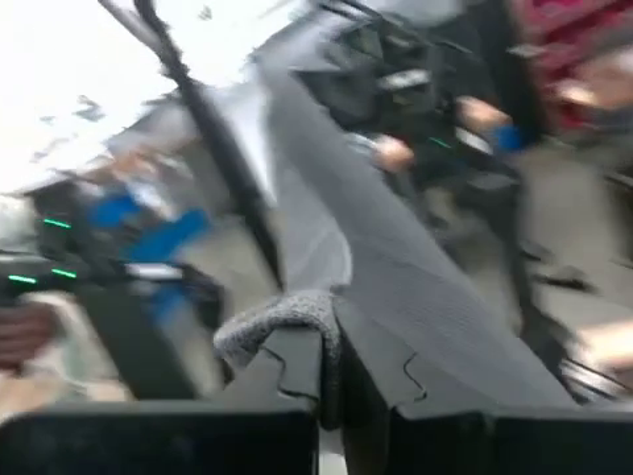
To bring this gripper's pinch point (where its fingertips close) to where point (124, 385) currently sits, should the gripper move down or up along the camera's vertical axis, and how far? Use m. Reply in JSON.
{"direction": "down", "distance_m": 0.799}

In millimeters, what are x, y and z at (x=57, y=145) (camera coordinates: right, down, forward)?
(-2209, -781, 3477)

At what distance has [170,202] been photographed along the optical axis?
4450mm

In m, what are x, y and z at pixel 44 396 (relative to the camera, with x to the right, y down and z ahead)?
(-1.357, 0.792, 2.018)

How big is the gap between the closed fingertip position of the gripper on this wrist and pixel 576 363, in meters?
0.846

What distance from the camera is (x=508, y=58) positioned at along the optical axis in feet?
12.830

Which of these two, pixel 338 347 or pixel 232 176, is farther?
pixel 232 176

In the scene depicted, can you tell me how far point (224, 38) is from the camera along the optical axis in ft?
12.520

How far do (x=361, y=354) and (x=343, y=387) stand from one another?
1.6 centimetres

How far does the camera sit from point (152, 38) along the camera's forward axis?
622 millimetres

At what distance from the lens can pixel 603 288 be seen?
2228 mm

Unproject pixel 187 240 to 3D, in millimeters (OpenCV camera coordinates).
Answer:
(-1398, 36, 4542)

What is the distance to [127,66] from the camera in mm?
3473

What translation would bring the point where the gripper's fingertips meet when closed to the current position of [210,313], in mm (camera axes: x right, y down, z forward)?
(-243, 151, 834)

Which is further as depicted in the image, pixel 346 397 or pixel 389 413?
pixel 346 397

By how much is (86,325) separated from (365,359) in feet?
8.288

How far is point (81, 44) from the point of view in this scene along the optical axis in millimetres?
3126

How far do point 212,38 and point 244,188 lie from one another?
3601 mm

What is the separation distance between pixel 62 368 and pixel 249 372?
2.523m

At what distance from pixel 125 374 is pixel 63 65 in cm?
243.0

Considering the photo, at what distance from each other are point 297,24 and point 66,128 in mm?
2265

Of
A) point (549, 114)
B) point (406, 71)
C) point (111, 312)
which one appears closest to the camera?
point (406, 71)

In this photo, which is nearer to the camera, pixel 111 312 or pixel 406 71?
pixel 406 71

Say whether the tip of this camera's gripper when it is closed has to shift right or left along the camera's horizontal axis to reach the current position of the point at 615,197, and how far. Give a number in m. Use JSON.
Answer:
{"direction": "right", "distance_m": 1.530}

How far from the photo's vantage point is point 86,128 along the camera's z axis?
358.4cm

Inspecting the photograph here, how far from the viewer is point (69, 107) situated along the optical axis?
3.389 m

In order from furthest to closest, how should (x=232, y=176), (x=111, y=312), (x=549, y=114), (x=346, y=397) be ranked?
(x=549, y=114) → (x=111, y=312) → (x=232, y=176) → (x=346, y=397)
